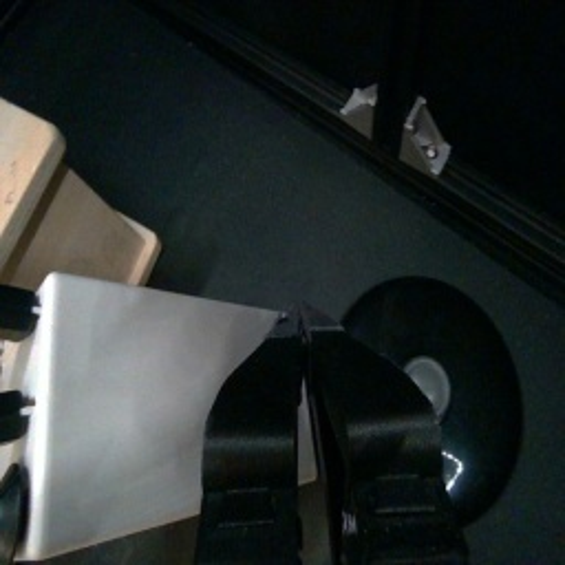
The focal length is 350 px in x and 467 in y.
Tell me the distance between the spot at pixel [530, 157] and the broad pale flat blade at [157, 400]. Measure in mm. Digits only.
214
Tell me the distance between the spot at pixel [171, 155] and the spot at pixel [208, 526]. Measure in mm. Digits only.
272
Tell me the distance between the spot at pixel [16, 431] and the spot at pixel [29, 235]. Measure in mm. Digits only.
102
Tell me the distance between the spot at pixel [345, 60] and the spot at pixel [420, 541]. Measure in mm. Digits only.
231
Depth estimate for the broad pale flat blade at [157, 400], please. Measure in mm. Digits only.
136
